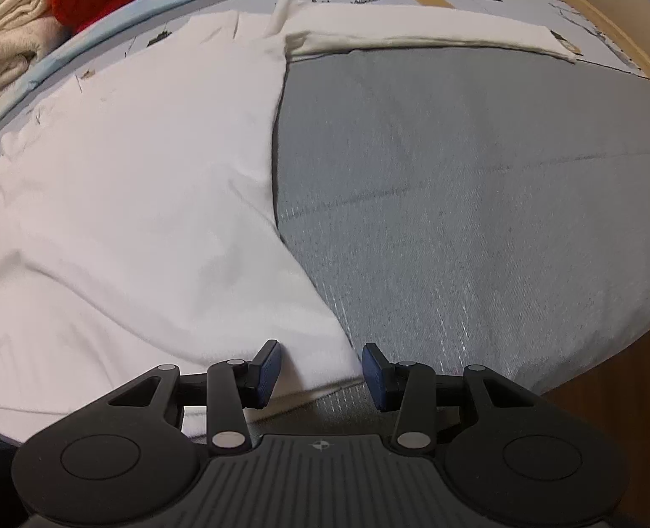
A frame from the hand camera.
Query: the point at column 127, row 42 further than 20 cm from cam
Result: yes
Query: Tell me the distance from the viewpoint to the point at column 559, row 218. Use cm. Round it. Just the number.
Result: 20
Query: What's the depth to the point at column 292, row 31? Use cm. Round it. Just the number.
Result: 32
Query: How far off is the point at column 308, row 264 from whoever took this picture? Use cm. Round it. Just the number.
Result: 19
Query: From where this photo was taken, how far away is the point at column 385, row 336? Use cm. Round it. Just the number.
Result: 17
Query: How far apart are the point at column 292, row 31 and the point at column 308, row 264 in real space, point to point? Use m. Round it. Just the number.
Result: 0.33
